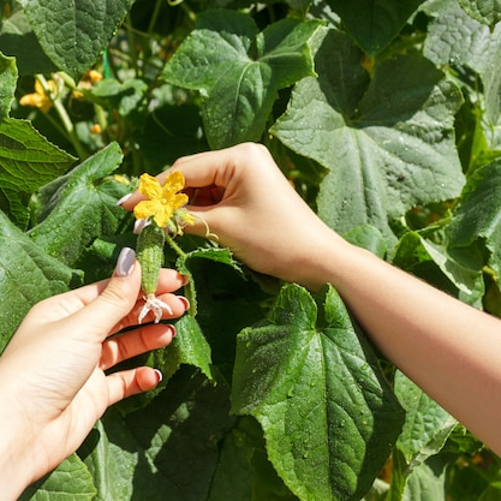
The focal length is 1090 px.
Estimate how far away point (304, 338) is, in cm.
77.5
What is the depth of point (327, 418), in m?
0.769
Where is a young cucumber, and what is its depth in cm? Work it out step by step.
Pixel: (151, 270)
Edge pixels: (150, 225), (154, 321)
Size in pixels = √((154 − 150)² + (321 − 225)²) = 96 px
Real size ≈ 6.7 cm
Depth = focal length × real size / size in pixels = 1090 × 6.7 / 96 = 76.1 cm
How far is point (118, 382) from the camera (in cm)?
81.2
